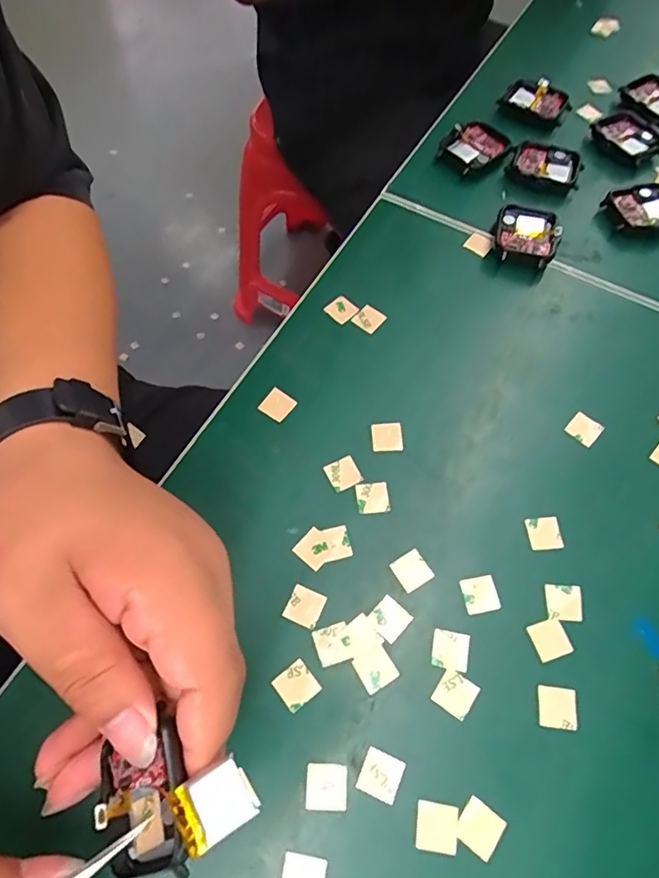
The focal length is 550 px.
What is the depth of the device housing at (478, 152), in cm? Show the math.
Endpoints: (449, 131), (497, 163)
Physical size: about 4.0 cm
Size in pixels = sqrt((497 - 449)^2 + (163 - 131)^2) = 58 px
Distance from the camera = focal length * physical size / size in pixels = 550 * 4.0 / 58 = 37.9 cm
